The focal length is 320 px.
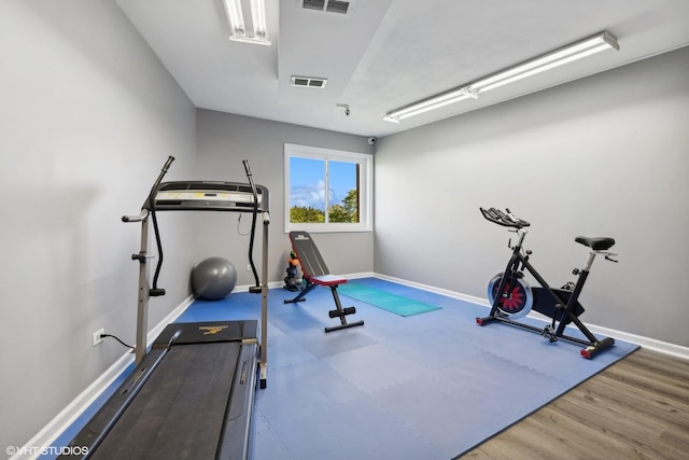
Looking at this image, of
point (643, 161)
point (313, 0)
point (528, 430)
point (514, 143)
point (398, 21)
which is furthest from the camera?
point (514, 143)

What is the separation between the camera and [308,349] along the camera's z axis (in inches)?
122

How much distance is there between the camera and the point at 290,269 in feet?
18.6

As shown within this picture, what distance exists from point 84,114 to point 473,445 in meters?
3.15

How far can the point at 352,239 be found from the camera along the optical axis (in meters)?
6.70

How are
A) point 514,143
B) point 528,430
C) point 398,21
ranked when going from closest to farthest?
point 528,430
point 398,21
point 514,143

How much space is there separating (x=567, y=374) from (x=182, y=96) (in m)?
5.37

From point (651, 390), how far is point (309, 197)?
208 inches

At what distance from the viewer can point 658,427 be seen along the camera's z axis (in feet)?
6.51

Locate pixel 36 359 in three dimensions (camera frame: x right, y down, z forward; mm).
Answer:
(-1612, 675, 1671)

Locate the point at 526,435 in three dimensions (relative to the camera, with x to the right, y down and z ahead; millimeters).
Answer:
(1083, 1220, 1897)

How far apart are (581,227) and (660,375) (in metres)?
1.63

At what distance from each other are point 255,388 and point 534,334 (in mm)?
3041

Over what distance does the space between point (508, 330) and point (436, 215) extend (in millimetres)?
2272

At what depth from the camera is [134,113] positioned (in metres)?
2.84

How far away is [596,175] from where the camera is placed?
3.59m

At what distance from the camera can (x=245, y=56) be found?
11.2 ft

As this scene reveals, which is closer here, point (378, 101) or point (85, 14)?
point (85, 14)

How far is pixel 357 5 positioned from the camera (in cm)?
233

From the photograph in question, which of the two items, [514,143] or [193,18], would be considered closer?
[193,18]

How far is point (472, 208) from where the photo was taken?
194 inches

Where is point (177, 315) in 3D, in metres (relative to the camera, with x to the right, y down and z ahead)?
(-2.12, 1.08, 4.04)
